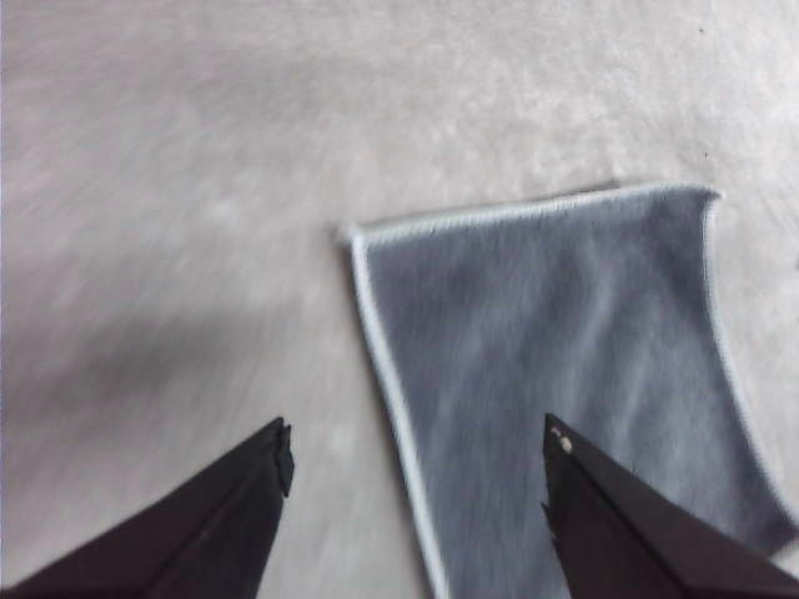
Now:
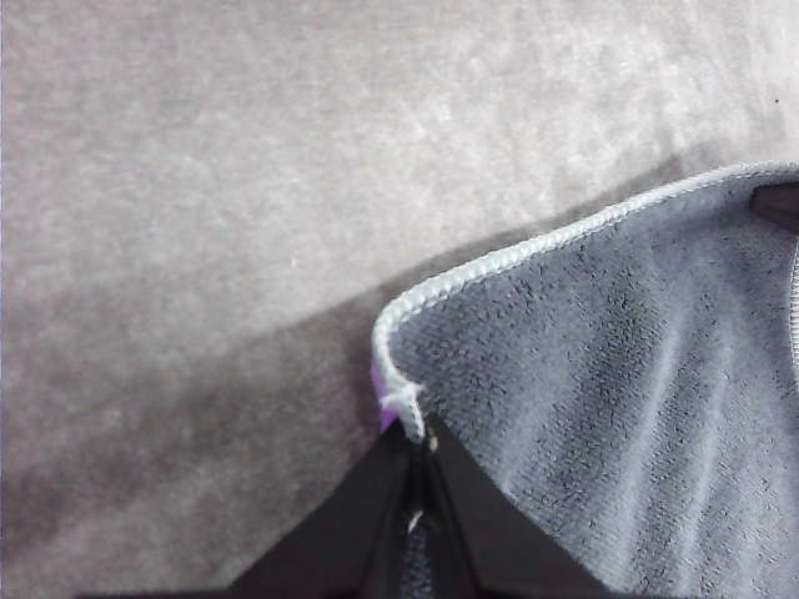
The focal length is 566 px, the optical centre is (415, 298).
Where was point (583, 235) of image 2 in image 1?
[541, 211]
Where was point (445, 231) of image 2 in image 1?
[450, 194]
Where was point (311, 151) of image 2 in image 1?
[375, 138]
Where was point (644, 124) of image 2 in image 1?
[590, 155]
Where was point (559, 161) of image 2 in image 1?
[527, 168]
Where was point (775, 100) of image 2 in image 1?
[705, 154]
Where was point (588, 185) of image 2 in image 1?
[547, 185]
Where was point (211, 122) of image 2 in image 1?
[326, 117]
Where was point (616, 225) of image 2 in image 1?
[565, 210]
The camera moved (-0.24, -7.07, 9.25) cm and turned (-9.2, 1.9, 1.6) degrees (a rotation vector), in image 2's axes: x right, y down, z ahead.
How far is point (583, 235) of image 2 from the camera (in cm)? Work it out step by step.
Same point in image 1: (541, 211)
Lens distortion: small
Corrected for the turn = (541, 211) rotated by (9.2, -1.9, -1.6) degrees = (522, 112)
Parallax in y = 112 − 235 = -123 px
Pixels from centre = 112 − 298 = -186 px
Depth = (focal length × move down − pixels from centre × move ahead) ÷ parallax = (566 × (-7.07) − (-186) × 9.25) ÷ (-123) = (-4001.62 − (-1720.5)) ÷ (-123) = -2281.12 ÷ (-123) = 18.5 cm
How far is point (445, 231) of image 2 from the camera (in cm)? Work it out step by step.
Same point in image 1: (450, 194)
Lens distortion: small
Corrected for the turn = (450, 194) rotated by (9.2, -1.9, -1.6) degrees = (428, 96)
Parallax in y = 96 − 231 = -135 px
Pixels from centre = 96 − 298 = -202 px
Depth = (focal length × move down − pixels from centre × move ahead) ÷ parallax = (566 × (-7.07) − (-202) × 9.25) ÷ (-135) = (-4001.62 − (-1868.5)) ÷ (-135) = -2133.12 ÷ (-135) = 15.8 cm
